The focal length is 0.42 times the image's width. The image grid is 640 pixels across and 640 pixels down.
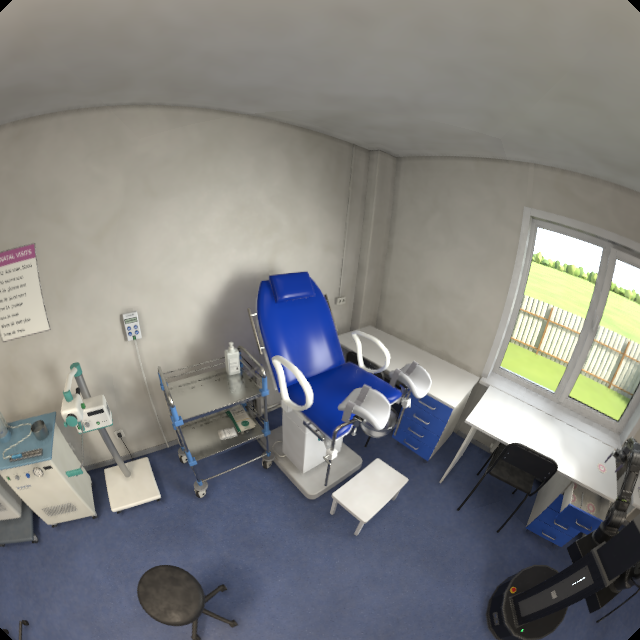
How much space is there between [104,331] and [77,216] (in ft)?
2.561

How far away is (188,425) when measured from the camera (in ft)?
5.800

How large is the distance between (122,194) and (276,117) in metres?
1.214

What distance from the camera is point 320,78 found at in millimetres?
971

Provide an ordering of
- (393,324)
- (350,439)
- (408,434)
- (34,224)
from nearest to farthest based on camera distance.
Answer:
(34,224)
(408,434)
(350,439)
(393,324)

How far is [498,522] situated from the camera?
4.555ft

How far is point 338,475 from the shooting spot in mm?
1861

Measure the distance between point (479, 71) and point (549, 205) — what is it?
1385 mm

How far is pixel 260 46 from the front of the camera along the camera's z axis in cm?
66.7

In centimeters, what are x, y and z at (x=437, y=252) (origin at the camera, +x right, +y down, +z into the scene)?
(113.3, -65.1, 235.6)

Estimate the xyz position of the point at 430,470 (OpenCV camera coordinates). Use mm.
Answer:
(997, 1358, 2009)

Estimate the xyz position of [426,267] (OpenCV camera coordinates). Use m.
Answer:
(1.062, -0.524, 2.491)

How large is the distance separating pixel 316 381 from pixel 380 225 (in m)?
1.768

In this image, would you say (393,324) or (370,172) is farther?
(393,324)

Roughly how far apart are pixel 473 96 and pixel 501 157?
1.062 metres

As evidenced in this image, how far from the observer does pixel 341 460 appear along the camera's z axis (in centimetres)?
200.8

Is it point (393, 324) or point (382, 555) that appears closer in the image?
point (382, 555)

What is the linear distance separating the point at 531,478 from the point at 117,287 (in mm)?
3226

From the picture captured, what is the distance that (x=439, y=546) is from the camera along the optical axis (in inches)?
51.33

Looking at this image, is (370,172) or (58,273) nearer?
(58,273)

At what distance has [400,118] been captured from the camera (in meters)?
1.385

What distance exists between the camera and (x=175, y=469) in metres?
1.782

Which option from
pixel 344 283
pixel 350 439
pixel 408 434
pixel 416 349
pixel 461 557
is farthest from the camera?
pixel 344 283
